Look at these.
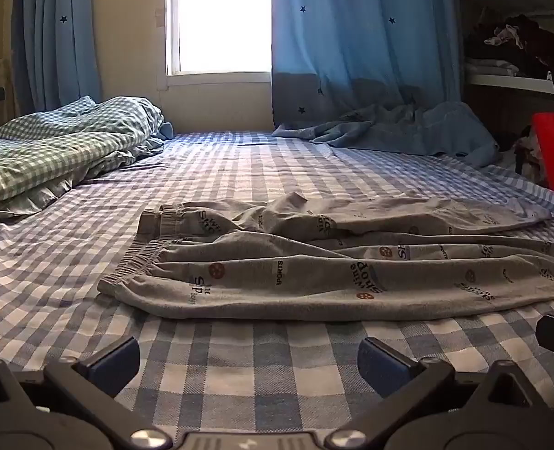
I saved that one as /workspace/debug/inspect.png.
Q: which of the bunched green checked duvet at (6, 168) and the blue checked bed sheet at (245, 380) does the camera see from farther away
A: The bunched green checked duvet.
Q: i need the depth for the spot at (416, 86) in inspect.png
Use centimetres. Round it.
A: Approx. 149 centimeters.
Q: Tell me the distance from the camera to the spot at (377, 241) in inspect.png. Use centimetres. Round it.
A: Approx. 41 centimeters.
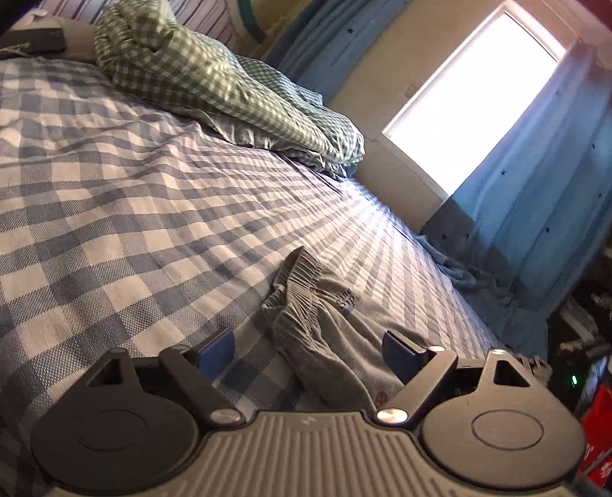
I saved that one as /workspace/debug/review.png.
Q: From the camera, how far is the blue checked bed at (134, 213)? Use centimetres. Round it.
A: Approx. 16 centimeters.
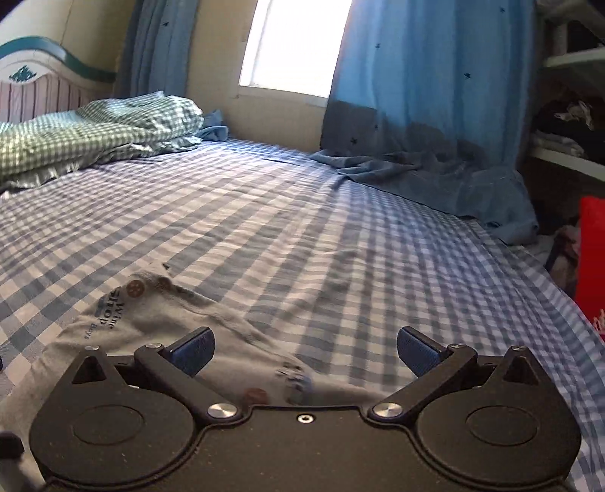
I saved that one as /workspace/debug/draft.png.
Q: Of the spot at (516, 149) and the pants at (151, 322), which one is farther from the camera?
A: The spot at (516, 149).
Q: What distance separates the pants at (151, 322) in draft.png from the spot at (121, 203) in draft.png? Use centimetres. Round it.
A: Approx. 36 centimeters.
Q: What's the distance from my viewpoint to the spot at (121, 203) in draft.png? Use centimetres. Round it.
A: Approx. 43 centimeters.
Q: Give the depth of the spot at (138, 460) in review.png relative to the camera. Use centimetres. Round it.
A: Approx. 4 centimeters.
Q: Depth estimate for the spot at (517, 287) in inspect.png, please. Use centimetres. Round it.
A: Approx. 32 centimeters.
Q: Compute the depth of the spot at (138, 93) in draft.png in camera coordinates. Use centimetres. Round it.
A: Approx. 111 centimeters.
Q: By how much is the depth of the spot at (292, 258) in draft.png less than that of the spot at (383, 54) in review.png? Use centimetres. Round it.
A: 79 centimeters.
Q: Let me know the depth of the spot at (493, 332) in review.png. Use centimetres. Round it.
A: Approx. 100 centimeters.
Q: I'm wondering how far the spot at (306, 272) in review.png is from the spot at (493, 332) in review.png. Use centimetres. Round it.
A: Approx. 113 centimeters.
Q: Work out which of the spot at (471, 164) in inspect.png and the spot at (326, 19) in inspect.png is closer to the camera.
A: The spot at (471, 164) in inspect.png.
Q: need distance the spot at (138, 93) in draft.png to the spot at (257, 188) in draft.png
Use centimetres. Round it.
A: Approx. 117 centimeters.
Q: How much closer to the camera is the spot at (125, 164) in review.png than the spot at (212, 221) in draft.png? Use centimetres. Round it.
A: 23 centimeters.
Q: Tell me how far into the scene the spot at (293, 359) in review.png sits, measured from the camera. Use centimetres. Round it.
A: Approx. 16 centimeters.
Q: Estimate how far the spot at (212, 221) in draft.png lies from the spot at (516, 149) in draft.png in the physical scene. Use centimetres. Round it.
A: Approx. 119 centimeters.
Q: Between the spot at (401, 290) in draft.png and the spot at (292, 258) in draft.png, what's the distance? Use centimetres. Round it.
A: Approx. 15 centimeters.
